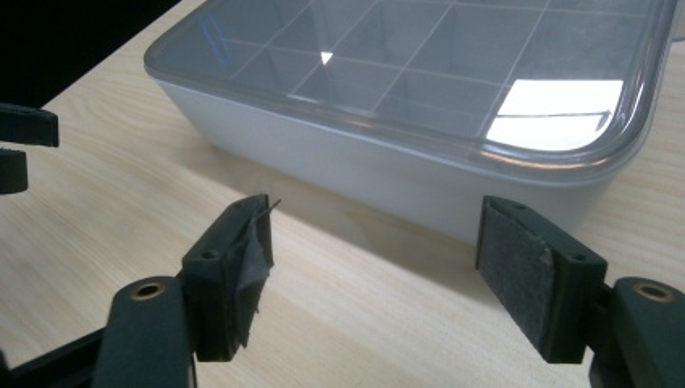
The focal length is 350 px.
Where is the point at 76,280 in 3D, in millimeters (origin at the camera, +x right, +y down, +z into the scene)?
(-202, 66, 265)

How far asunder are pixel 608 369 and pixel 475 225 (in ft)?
0.40

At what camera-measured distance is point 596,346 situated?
0.07 metres

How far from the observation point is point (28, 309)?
26.1 cm

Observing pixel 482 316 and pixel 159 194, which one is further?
pixel 159 194

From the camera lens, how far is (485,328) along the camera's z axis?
0.18 meters

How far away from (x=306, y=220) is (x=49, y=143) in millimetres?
181

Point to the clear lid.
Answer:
(453, 73)

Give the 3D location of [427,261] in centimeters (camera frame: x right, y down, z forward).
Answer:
(5.1, 4.1, 21.2)

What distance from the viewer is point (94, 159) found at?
345 mm

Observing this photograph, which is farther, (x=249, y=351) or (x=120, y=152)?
(x=120, y=152)

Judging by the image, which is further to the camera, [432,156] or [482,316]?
[482,316]

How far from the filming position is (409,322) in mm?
194

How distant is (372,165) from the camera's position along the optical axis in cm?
18.6

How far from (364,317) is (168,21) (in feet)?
1.59

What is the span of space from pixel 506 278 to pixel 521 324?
1.1 centimetres

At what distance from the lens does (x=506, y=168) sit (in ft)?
0.45

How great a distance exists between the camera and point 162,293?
65 mm
